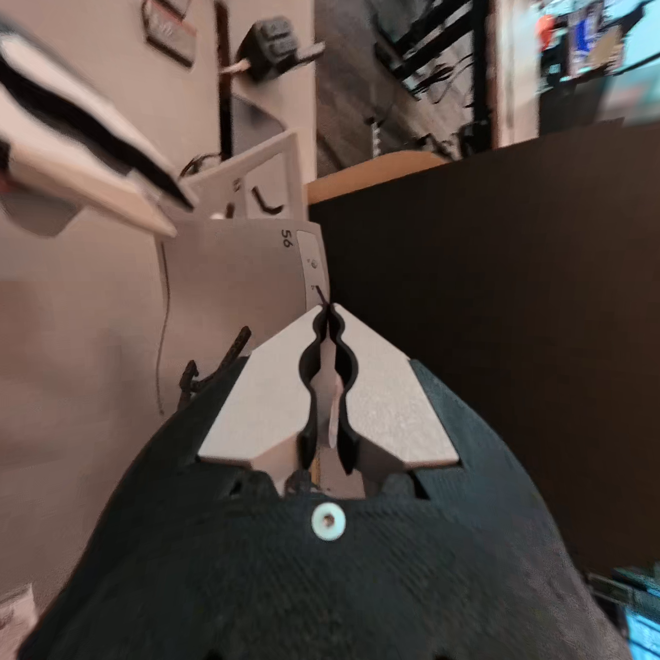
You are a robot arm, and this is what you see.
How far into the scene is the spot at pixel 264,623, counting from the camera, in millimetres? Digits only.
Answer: 39
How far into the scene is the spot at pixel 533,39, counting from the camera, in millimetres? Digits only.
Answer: 1620
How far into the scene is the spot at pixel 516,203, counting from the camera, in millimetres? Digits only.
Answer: 160
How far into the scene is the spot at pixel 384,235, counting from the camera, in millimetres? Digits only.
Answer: 176
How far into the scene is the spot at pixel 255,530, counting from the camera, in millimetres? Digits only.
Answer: 49
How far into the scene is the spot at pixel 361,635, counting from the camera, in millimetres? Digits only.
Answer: 38
